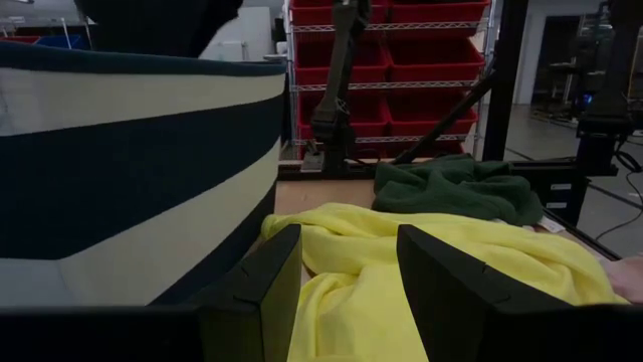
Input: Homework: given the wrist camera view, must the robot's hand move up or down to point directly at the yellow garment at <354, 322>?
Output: down
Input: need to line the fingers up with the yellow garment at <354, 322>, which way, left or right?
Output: right
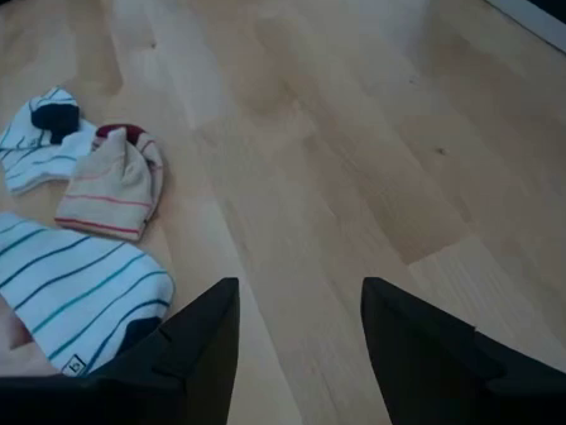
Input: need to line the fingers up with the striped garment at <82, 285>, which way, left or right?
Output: left
